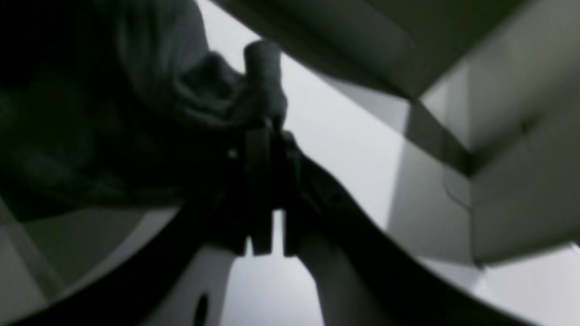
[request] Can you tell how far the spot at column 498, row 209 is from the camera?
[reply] The depth is 49.0 centimetres.
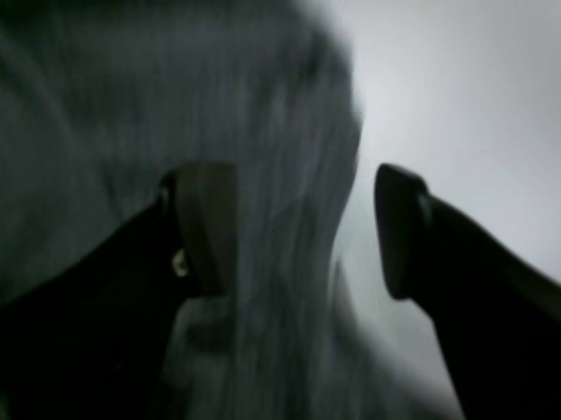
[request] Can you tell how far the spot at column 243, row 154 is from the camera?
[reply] The depth is 14.1 centimetres.
